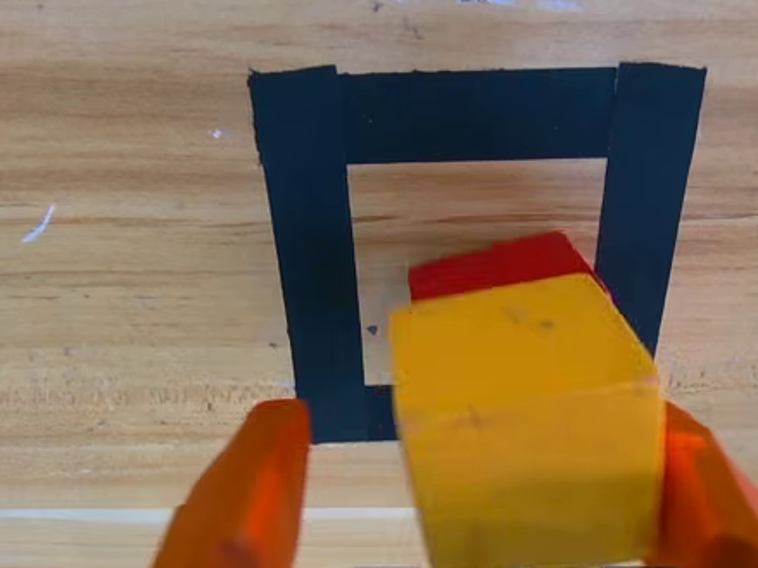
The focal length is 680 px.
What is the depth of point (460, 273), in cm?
16.5
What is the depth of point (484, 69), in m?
0.15
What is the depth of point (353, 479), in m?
0.21
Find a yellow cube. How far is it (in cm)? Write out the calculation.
Position in the image: (565, 404)
Edge pixels: (404, 449), (662, 407)
Apparent span = √((662 - 404)² + (449 - 407)²) = 261 px
Real span ≈ 4.2 cm
Distance = focal length · real span / apparent span = 680 · 4.2 / 261 = 10.9 cm
